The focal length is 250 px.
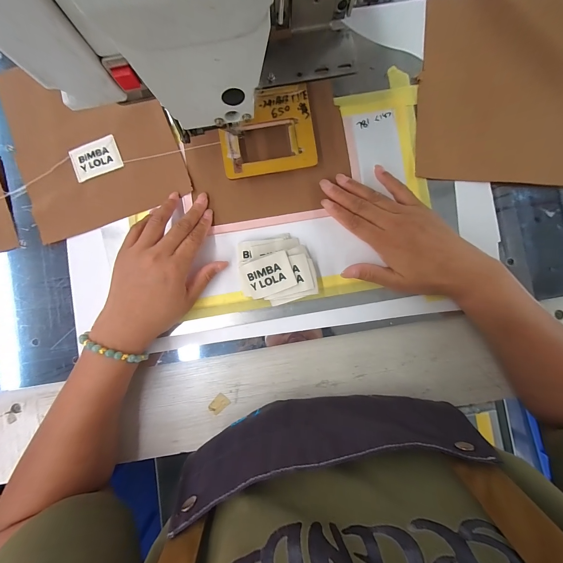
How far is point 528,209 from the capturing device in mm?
298

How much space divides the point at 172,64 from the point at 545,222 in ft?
1.363

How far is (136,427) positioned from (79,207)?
28.0 centimetres

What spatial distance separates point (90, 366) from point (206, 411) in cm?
14.2

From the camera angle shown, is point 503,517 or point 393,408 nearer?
point 503,517

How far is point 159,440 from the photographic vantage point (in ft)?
1.030

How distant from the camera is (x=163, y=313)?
0.844 ft

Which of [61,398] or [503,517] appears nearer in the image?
[503,517]

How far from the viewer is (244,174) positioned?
286 millimetres

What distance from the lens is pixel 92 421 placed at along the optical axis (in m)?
0.254

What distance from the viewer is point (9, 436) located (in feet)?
1.045

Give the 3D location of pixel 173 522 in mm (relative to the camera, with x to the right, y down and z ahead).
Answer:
(-80, 178, 185)

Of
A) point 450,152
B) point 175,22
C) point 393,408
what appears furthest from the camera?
point 450,152

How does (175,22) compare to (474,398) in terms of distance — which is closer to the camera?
(175,22)

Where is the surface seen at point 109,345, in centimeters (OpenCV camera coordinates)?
(-16.8, 6.3, 24.4)

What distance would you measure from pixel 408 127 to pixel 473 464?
342 millimetres

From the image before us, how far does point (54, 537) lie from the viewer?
19.7cm

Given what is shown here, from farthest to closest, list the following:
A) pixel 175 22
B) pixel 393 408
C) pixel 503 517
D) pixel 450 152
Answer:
1. pixel 450 152
2. pixel 393 408
3. pixel 503 517
4. pixel 175 22

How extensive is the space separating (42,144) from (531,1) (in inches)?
24.27

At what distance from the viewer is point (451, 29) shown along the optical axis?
0.300m

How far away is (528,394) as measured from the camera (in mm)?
271

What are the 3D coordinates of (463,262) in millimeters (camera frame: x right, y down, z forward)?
(180, -19, 248)

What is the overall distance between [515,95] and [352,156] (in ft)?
0.623
